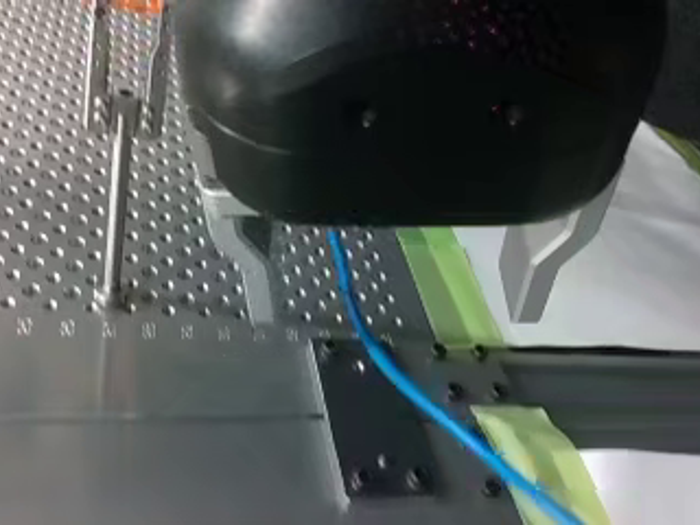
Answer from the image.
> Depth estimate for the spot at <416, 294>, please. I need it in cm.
44.3
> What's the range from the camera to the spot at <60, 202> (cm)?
40.7
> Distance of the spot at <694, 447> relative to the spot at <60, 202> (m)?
0.426
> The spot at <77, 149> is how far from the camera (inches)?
17.6
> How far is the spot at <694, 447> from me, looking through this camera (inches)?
16.7
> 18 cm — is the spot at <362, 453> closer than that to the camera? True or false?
false
